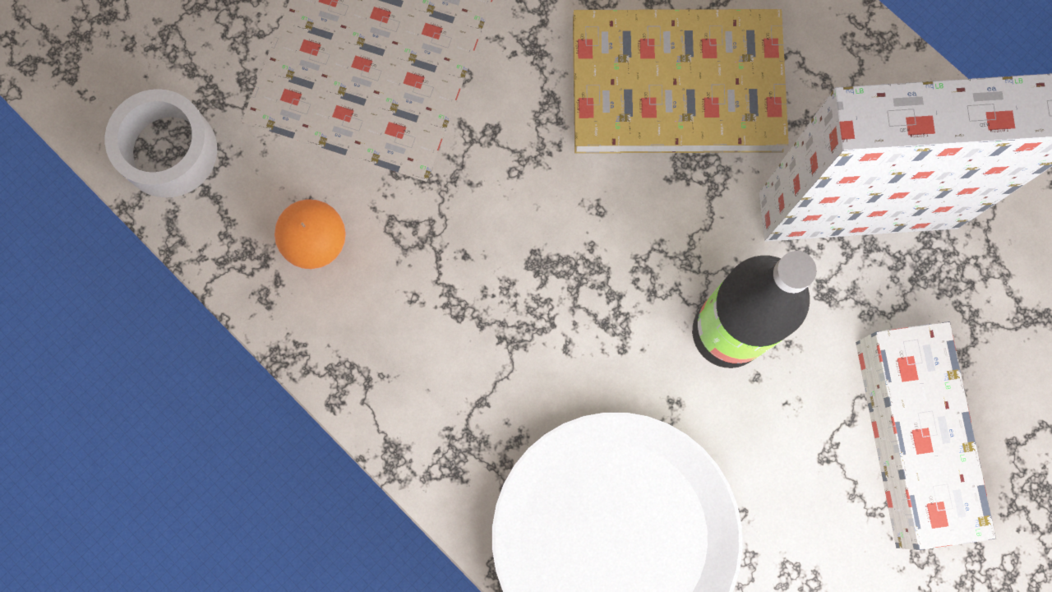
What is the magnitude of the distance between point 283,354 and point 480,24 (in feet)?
1.354

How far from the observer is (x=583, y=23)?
1.220 m

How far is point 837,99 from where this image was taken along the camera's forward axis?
913 mm

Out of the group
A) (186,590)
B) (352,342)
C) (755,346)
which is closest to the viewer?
(755,346)

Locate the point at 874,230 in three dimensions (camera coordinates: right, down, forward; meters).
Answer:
(0.359, -0.067, 1.185)

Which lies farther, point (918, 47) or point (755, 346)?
point (918, 47)

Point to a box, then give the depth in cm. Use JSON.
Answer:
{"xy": [925, 437], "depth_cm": 109.3}

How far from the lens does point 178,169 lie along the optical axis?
3.820 ft

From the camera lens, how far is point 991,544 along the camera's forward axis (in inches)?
44.98

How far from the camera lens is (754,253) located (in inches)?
47.17

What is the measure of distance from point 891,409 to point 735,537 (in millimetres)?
192

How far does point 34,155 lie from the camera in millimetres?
1950

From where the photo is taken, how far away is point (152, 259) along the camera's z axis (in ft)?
6.288

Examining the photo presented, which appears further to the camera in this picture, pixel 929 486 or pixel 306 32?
pixel 306 32

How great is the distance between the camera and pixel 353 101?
1.229m

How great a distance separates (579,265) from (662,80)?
215mm

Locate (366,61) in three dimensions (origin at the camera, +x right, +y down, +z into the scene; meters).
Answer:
(-0.172, -0.253, 1.237)

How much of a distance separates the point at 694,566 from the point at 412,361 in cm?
34.9
